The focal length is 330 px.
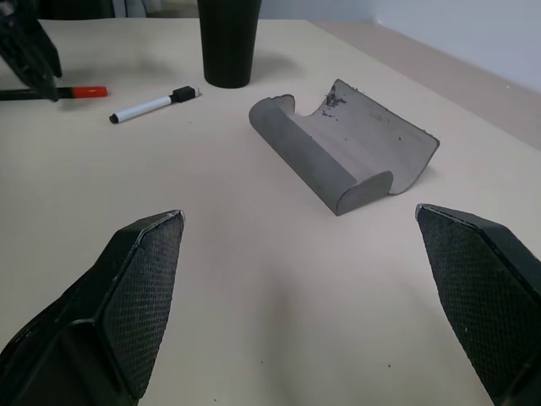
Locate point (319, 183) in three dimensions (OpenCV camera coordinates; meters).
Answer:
(0.043, -0.014, 0.271)

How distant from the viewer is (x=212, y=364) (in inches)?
6.65

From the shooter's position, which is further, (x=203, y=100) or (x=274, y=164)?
(x=203, y=100)

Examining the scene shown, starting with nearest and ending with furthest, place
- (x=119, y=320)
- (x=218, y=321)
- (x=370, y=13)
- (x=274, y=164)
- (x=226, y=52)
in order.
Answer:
(x=119, y=320) < (x=218, y=321) < (x=274, y=164) < (x=226, y=52) < (x=370, y=13)

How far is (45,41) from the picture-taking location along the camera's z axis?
0.321 m

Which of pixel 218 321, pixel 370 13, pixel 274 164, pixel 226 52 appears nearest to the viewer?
pixel 218 321

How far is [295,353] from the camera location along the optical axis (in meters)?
0.178

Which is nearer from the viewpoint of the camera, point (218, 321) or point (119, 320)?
point (119, 320)

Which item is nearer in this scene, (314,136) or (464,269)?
(464,269)

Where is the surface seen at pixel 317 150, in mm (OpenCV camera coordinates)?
(42, -42, 277)

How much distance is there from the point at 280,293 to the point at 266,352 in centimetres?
3.7

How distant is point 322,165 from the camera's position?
0.886 feet

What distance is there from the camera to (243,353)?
0.575 feet

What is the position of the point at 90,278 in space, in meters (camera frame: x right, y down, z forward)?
(-0.032, 0.014, 0.061)

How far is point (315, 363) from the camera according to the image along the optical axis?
0.575 feet

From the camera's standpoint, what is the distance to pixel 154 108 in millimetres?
357

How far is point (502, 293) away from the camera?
64 mm

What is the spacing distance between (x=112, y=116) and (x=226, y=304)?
9.14 inches

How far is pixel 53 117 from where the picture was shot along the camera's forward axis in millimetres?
328

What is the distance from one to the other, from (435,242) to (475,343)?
27 mm

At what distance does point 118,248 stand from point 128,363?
0.022 meters

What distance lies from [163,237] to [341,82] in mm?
334
